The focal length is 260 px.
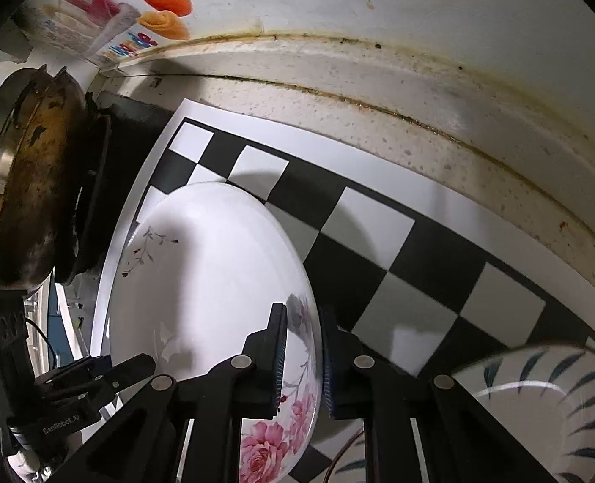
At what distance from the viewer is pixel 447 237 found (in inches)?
4.73

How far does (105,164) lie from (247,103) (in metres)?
0.172

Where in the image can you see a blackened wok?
(35,195)

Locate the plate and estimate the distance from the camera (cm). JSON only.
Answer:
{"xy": [217, 275], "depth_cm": 17.2}

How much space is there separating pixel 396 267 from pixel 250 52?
182mm

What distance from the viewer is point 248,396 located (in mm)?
65

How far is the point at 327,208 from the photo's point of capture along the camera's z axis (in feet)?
0.501

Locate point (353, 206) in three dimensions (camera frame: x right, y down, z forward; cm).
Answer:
(3.2, -2.0, 14.6)

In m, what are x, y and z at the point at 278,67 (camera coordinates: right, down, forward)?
(-0.015, -0.130, 0.162)

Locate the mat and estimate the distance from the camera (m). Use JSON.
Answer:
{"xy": [386, 232], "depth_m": 0.135}

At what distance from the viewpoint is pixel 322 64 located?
0.441ft

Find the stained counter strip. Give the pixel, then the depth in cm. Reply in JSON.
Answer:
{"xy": [428, 97], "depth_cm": 10.8}

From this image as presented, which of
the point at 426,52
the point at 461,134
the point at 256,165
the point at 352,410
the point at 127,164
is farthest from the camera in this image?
the point at 127,164

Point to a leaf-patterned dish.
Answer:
(556, 401)

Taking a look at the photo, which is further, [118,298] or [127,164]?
[127,164]

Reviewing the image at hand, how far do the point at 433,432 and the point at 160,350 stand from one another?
21.5 centimetres

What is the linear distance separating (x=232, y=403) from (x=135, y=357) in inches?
7.27

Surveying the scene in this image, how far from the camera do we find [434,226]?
0.124 metres

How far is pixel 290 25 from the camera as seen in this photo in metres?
0.124

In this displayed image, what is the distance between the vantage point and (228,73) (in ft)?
0.693

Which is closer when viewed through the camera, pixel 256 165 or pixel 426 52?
pixel 426 52

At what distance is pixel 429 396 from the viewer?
60mm
